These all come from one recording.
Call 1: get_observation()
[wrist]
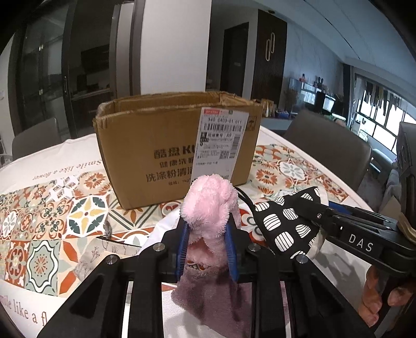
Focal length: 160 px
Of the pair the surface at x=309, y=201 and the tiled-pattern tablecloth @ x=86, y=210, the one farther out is the tiled-pattern tablecloth @ x=86, y=210.
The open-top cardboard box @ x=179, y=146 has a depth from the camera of 20 cm.
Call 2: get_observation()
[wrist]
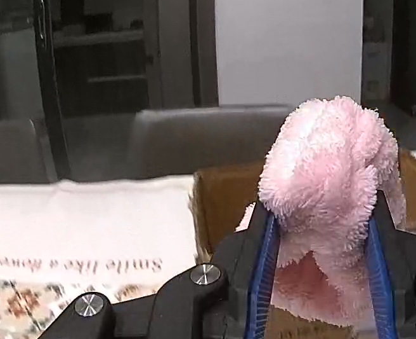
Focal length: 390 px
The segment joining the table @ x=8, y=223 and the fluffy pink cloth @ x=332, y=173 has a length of 64 cm.
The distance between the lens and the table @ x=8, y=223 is 61 cm.
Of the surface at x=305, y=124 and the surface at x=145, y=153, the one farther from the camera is the surface at x=145, y=153.
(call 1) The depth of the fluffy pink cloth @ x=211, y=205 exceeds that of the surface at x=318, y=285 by 7 cm.
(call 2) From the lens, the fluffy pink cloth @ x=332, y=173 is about 11 cm away.
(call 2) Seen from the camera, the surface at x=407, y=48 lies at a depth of 298 cm.
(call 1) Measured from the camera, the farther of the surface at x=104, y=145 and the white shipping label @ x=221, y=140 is the white shipping label @ x=221, y=140.
